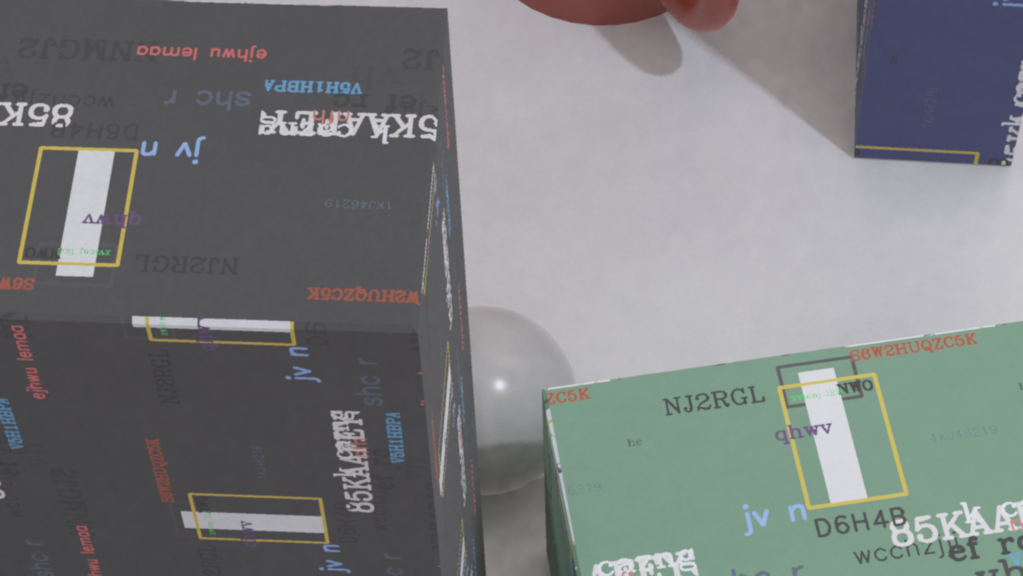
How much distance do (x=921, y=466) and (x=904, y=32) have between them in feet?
0.428

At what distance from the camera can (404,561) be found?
0.443 m

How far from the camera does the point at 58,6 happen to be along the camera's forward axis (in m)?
0.420

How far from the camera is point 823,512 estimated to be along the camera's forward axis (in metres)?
0.526

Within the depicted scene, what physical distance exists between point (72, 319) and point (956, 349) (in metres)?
0.222

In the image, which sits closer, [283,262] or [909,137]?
[283,262]

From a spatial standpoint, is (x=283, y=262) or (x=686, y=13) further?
(x=686, y=13)

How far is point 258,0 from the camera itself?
2.282 ft

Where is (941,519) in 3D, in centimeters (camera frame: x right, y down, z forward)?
(8.4, 4.5, 52.5)

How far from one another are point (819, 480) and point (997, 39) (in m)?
0.141

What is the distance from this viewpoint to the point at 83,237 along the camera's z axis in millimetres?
395

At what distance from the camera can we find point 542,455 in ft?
1.929

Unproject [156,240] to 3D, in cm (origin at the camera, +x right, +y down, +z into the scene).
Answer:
(-5.2, -0.7, 39.4)

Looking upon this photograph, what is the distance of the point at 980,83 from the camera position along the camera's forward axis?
63.3cm

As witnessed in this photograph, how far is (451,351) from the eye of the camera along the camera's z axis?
17.76 inches

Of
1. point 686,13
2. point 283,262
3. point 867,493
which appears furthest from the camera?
point 686,13

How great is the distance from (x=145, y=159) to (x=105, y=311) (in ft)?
0.091

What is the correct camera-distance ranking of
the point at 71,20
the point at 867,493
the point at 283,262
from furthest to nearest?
the point at 867,493
the point at 71,20
the point at 283,262

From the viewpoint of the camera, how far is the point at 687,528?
52.5 cm

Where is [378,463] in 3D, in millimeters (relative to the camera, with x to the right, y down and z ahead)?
(-21, 27, 416)

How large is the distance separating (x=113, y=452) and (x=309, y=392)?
0.125 feet

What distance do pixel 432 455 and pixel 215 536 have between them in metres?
0.044

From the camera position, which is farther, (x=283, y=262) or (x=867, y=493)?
(x=867, y=493)
